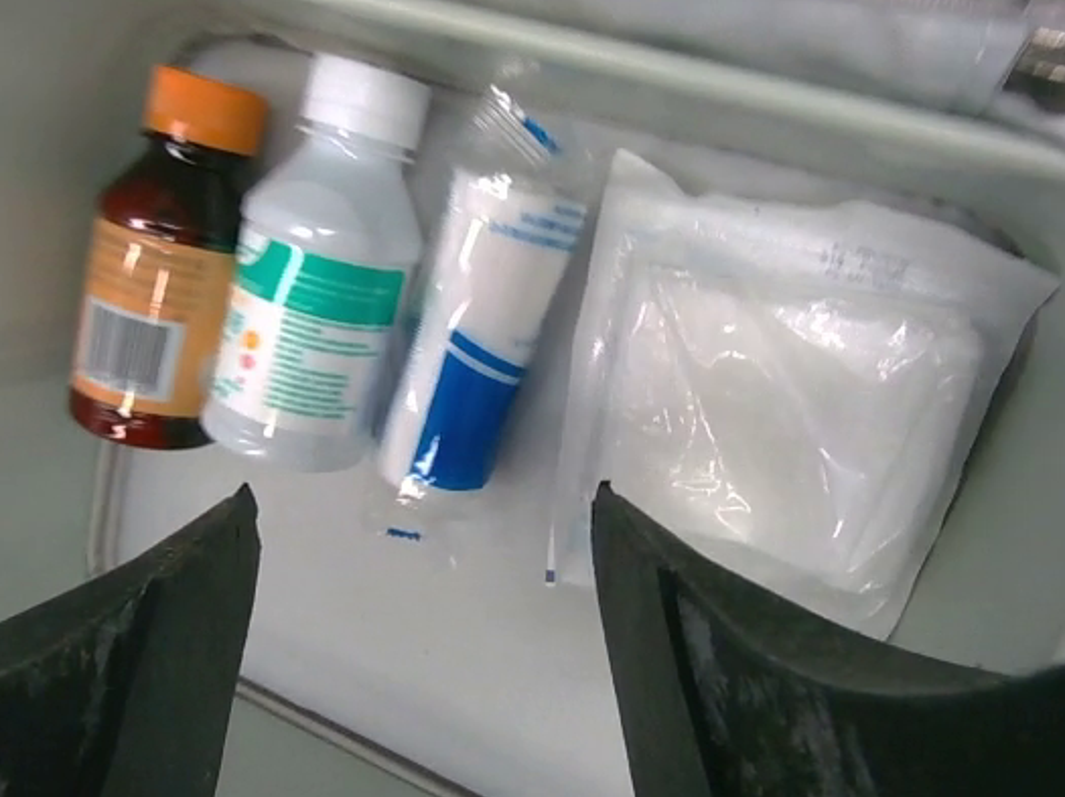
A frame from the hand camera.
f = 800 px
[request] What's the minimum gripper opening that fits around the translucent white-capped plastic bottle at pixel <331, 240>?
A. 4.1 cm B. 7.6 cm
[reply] A
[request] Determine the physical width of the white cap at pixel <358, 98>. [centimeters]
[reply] 1.6 cm
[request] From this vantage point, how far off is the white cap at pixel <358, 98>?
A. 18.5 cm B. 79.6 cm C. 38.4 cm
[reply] A
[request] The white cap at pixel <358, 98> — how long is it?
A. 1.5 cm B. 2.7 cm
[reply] B
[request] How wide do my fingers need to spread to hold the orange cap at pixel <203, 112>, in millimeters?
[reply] 16 mm
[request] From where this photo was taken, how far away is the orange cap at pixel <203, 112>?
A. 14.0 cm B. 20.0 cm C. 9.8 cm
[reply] B
